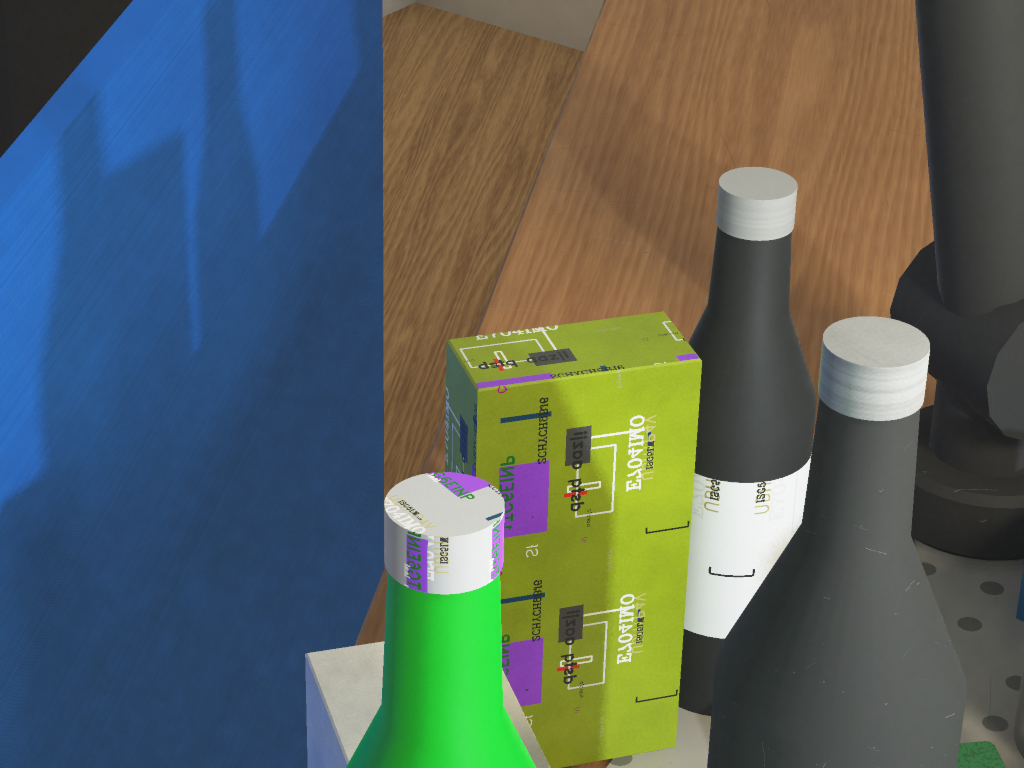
Of pixel (635, 221) and the bottle at (744, 419), the one with the larger depth is pixel (635, 221).
Measured from the camera, the box at (586, 519) is 38 inches away.
Out of pixel (202, 589) and pixel (989, 474), closest to the camera is pixel (989, 474).
Along the camera's viewing axis, pixel (572, 641) is 39 inches out.
The image puts pixel (634, 756) at a depth of 40 inches.
Looking through the camera, pixel (586, 496) is about 37 inches away.
